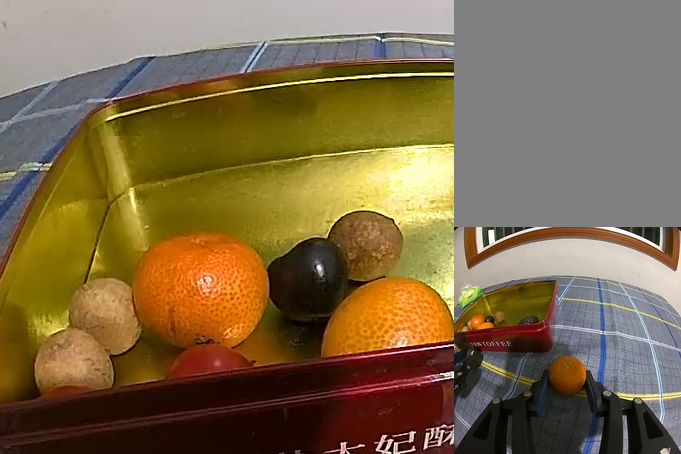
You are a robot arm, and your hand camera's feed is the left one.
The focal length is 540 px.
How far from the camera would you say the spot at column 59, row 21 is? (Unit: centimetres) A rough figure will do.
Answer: The spot at column 59, row 21 sits about 63 cm away.
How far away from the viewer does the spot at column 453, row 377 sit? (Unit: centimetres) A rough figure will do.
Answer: I'd say 9 cm.
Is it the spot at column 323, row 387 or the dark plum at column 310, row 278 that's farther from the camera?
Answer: The dark plum at column 310, row 278, I'd say.
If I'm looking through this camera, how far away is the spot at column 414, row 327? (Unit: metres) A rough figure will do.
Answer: 0.12 m.
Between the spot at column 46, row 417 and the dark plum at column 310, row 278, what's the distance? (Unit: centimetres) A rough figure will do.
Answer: approx 9 cm
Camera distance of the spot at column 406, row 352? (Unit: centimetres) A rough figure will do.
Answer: Its depth is about 9 cm.
